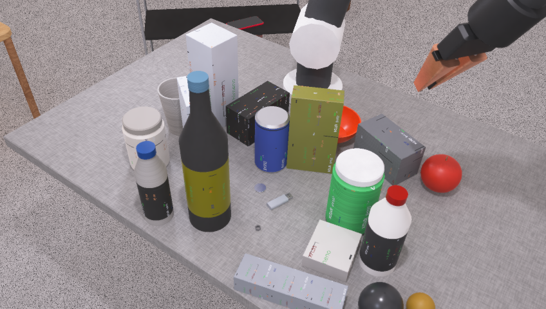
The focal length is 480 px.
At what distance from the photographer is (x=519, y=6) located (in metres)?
0.540

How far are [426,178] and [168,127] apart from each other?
1.805 feet

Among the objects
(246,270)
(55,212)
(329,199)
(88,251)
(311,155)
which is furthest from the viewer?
(55,212)

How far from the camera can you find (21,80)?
5.934 feet

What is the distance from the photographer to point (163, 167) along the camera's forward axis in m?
0.792

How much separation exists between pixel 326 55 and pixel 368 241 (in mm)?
437

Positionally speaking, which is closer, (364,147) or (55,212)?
(364,147)

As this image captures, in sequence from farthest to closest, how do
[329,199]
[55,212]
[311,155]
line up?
[55,212] → [311,155] → [329,199]

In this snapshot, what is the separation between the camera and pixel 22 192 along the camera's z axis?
1.741 m

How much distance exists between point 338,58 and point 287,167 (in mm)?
1626

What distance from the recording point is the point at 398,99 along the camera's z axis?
1.158 m

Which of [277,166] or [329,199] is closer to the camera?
[329,199]

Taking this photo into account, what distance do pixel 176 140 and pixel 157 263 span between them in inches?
25.93

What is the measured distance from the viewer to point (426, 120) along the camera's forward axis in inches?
43.34

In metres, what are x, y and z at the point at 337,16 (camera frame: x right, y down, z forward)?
(0.132, -0.283, 0.984)

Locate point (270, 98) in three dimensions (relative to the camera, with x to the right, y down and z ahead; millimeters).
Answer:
(-5, -118, 1019)

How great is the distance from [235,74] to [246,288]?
1.489ft

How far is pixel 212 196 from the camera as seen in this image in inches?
31.02

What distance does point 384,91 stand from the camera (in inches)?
46.44

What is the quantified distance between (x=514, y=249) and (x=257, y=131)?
502mm

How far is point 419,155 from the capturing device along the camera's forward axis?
92.7cm

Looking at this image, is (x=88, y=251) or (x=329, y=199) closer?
(x=329, y=199)

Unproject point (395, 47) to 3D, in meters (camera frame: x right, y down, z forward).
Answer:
(0.652, -0.570, 2.571)
